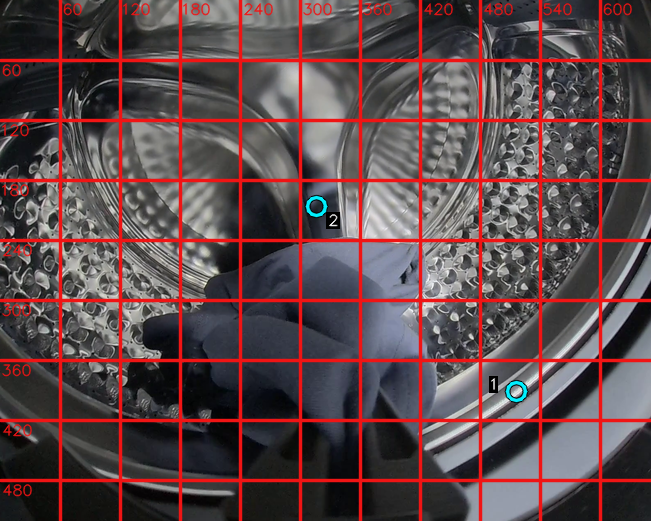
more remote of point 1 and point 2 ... Point 2
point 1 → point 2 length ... 21.9cm
